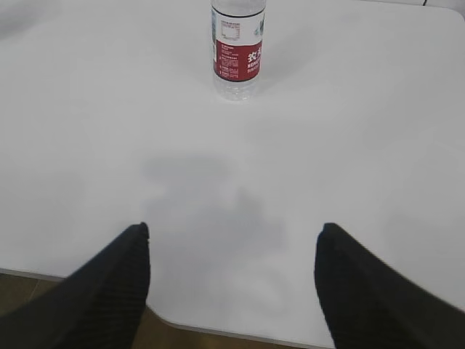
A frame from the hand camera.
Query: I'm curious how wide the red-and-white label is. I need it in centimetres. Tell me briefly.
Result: 6.0cm or so.
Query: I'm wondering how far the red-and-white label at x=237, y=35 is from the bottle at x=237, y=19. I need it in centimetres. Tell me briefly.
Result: roughly 2.0cm
